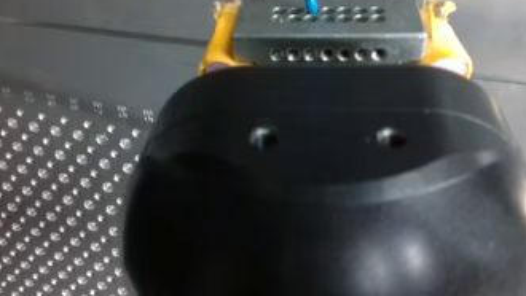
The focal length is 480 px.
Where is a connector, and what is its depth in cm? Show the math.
Location: (329, 45)
Opposite edges: (236, 27), (421, 27)
Span in the image = 421 - 236 = 185 px
Actual span ~ 4.7 cm
Depth = focal length * actual span / span in the image = 480 * 4.7 / 185 = 12.2 cm
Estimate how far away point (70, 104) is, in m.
0.343
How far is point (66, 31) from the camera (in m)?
0.322
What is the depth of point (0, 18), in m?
0.335
